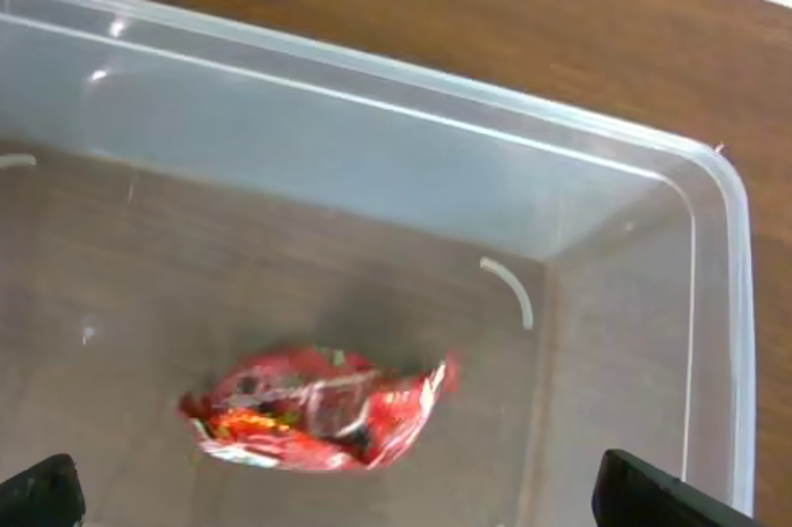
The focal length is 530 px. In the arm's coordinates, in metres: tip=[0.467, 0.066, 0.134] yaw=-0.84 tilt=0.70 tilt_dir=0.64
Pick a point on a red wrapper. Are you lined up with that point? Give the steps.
Red wrapper: at (311, 410)
Where the gripper would land if it went straight down: (319, 454)
Offset right in the picture ≈ -0.003 m
Offset up in the picture ≈ 0.015 m
Picture right, in the arm's axes = (cos(yaw), sin(yaw)) = (cos(-0.84), sin(-0.84)) = (0.667, -0.745)
Picture up, in the arm's axes = (-sin(yaw), cos(yaw)) = (0.745, 0.667)
Move = offset right · picture right + offset up · picture up = -0.003 · (0.667, -0.745) + 0.015 · (0.745, 0.667) = (0.009, 0.012) m
New position = tip + move = (0.467, 0.066) + (0.009, 0.012) = (0.476, 0.078) m
Distance to move = √(0.009² + 0.012²) = 0.015 m
Lined up (within 0.02 m)? 0.015 < 0.02, so yes
